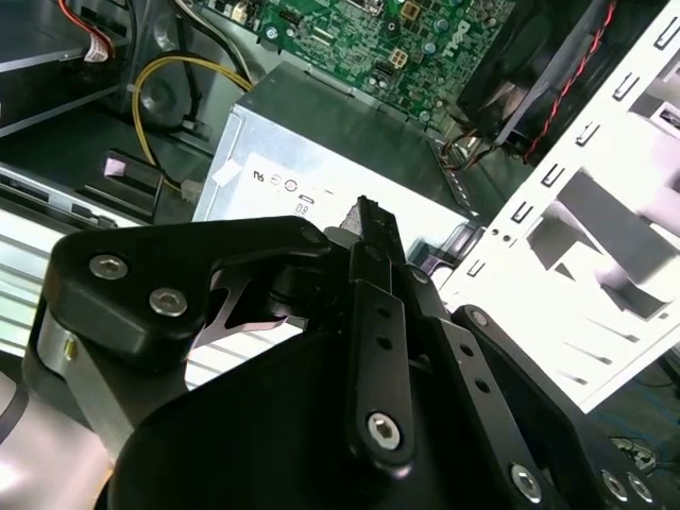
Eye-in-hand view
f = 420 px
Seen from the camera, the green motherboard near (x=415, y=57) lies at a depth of 31 centimetres.
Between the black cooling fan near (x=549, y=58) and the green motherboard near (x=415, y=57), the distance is 13 centimetres.
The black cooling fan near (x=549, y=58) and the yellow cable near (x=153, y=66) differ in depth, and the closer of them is the black cooling fan.
